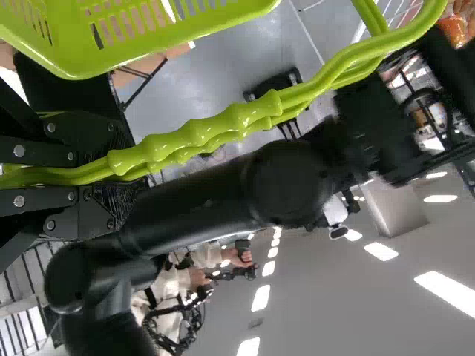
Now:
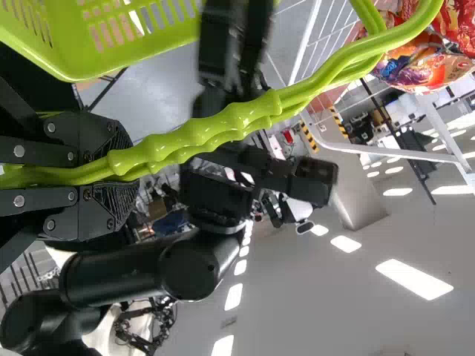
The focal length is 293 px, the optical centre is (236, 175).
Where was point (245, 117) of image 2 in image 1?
moved
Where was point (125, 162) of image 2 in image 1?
moved
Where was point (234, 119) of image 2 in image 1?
moved
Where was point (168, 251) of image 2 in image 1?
moved
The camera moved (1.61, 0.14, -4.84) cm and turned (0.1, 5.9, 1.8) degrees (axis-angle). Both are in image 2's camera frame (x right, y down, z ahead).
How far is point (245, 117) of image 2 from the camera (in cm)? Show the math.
Match in image 1: it moved, so can't triangulate
Depth by eye: about 14.3 cm
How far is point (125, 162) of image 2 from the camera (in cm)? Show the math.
Match in image 1: it moved, so can't triangulate
Depth by eye: about 14.4 cm
